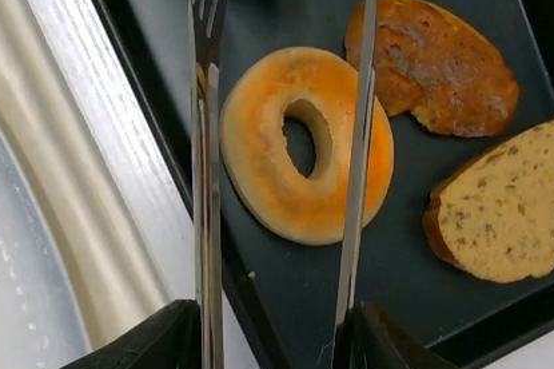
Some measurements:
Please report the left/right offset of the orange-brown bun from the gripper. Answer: right: 7.7 cm
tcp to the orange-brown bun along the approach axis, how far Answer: about 16.2 cm
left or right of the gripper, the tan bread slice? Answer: right
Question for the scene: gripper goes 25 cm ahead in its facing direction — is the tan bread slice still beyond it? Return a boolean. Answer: false
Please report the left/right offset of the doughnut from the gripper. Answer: right: 1.3 cm
